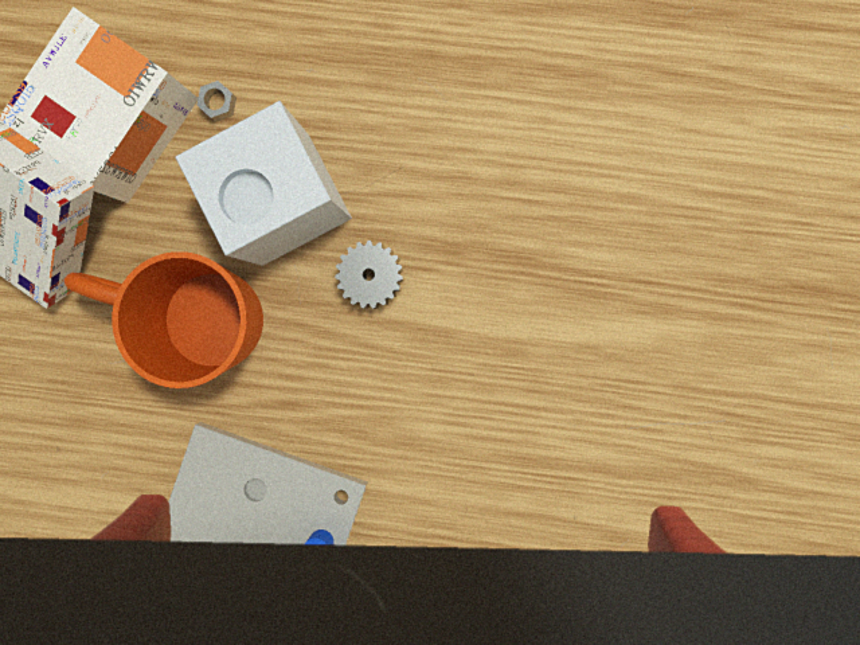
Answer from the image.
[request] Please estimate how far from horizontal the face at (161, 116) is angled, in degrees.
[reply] 90
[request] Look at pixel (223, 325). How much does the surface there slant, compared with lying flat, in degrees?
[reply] 0
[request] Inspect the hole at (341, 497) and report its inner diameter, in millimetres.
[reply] 9
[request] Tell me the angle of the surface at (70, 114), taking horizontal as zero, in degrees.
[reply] 0
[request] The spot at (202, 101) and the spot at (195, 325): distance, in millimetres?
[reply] 132
